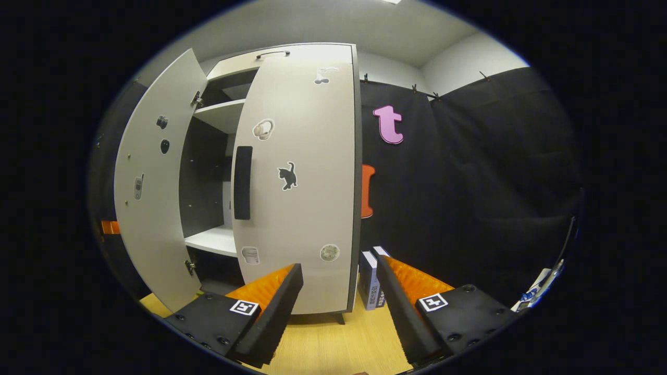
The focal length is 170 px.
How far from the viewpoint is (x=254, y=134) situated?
1.035ft

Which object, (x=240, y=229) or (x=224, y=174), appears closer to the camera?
(x=240, y=229)

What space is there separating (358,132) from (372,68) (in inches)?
48.61

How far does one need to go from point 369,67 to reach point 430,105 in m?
0.62

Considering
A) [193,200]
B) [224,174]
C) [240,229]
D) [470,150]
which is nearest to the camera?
[240,229]

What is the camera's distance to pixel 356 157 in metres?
0.35

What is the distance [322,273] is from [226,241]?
0.30 m

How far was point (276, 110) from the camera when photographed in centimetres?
32.1

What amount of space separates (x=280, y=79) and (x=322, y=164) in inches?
11.40

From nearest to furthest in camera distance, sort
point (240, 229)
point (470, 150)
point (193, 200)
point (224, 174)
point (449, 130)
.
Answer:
point (240, 229) < point (193, 200) < point (224, 174) < point (470, 150) < point (449, 130)

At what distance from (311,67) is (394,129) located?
694mm

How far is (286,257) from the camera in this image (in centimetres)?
33.4

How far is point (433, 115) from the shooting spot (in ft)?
3.07

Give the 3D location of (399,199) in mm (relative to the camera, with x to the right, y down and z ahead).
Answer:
(360, 54, 879)

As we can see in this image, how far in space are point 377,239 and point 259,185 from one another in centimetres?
74.5

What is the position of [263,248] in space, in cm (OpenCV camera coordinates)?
(-15.9, 14.6, 32.6)

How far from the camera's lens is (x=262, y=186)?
0.32 m

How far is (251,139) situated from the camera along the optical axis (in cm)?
31.5

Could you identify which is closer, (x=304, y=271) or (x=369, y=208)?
(x=304, y=271)

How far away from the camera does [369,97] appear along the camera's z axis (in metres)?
0.87

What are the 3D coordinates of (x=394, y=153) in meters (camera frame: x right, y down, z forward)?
(0.336, -0.244, 0.879)

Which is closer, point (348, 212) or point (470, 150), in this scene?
point (348, 212)

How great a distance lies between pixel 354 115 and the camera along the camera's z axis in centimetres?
35.1
